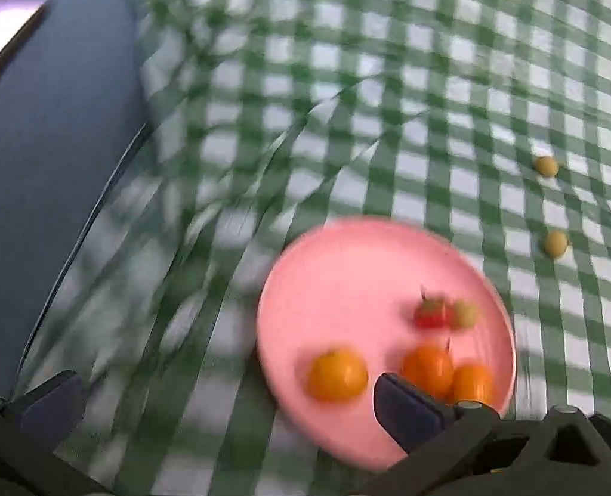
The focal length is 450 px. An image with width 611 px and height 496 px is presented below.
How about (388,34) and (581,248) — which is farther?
(388,34)

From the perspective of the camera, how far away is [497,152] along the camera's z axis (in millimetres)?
500

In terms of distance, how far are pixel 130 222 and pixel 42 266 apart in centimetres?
9.8

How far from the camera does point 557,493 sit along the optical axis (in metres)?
0.058

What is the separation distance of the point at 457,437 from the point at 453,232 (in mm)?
352

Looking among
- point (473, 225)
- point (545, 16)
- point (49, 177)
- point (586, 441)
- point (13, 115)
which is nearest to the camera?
point (586, 441)

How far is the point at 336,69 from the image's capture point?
525 millimetres

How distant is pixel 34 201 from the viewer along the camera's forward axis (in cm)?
22.7

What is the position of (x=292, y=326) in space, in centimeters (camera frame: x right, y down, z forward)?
(-0.9, 5.5, 30.7)

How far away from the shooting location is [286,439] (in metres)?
0.264

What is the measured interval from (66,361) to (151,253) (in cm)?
10.9

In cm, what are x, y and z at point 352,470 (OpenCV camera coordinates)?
(3.4, 14.1, 25.8)

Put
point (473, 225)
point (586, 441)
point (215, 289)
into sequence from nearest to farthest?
point (586, 441), point (215, 289), point (473, 225)

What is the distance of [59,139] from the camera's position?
24.9 cm

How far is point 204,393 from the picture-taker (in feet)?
0.891

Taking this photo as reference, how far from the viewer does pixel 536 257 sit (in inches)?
16.18

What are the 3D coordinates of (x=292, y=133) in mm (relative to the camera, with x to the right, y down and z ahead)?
(-11, -118, 446)

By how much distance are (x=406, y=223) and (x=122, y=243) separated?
0.253 m

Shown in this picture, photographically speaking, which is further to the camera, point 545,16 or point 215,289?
point 545,16

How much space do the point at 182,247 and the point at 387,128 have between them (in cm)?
27.9

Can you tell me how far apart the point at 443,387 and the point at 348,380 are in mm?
69

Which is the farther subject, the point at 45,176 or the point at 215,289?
the point at 215,289

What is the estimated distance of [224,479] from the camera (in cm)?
24.1
